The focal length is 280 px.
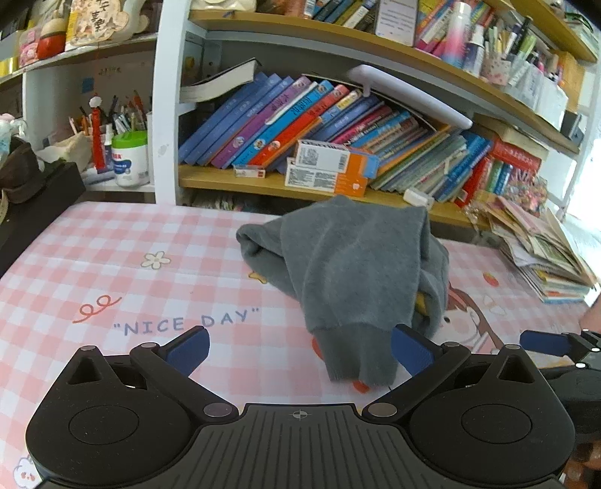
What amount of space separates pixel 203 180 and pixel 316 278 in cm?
29.8

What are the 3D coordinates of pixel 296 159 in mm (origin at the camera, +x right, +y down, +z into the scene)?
(-7, -165, 443)

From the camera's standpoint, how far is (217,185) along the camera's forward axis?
17.74 inches

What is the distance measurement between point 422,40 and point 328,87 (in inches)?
8.32

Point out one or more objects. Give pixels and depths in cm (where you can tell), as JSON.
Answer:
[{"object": "black box", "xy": [34, 211]}, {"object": "grey sweatshirt", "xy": [349, 271], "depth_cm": 23.8}, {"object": "pink checked table mat", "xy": [113, 263], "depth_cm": 29.9}]

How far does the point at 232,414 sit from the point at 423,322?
0.740 feet

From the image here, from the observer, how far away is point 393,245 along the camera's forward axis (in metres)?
0.21

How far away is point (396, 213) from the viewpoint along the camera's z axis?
23.1 centimetres

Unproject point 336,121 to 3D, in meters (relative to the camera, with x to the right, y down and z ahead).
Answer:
(0.064, -0.251, 0.464)

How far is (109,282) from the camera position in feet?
0.90

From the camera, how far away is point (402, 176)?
52.7 centimetres

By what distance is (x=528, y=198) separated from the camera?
516mm

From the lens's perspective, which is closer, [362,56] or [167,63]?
[167,63]

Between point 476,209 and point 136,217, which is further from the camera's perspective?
point 476,209

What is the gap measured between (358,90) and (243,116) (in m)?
0.21

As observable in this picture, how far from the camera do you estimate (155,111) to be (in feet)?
1.12

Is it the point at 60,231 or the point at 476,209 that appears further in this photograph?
the point at 476,209

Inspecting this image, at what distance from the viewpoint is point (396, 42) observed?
0.32 m
